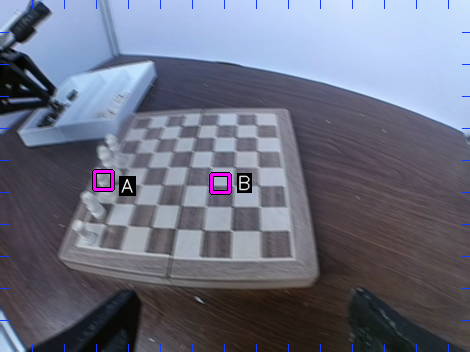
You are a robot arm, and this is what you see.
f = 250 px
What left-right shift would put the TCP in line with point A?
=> left 16.4 centimeters
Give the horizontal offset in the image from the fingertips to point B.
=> left 2.4 centimeters
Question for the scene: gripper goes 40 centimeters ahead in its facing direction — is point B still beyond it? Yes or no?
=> no
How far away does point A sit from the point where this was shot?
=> 27.1 centimeters
